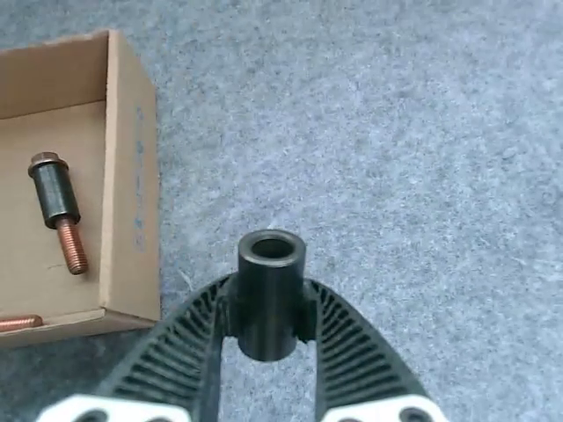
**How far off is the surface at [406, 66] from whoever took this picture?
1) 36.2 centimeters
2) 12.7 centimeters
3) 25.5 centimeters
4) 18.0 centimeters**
3) 25.5 centimeters

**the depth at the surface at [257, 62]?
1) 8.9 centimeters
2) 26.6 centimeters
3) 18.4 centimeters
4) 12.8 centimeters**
2) 26.6 centimeters

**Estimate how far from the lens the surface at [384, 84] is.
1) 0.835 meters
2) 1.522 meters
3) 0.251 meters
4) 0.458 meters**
3) 0.251 meters

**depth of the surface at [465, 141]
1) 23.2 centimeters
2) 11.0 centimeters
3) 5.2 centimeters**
1) 23.2 centimeters

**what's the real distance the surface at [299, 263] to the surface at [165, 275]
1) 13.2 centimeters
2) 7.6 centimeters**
1) 13.2 centimeters

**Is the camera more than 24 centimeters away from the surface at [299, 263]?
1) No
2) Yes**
1) No

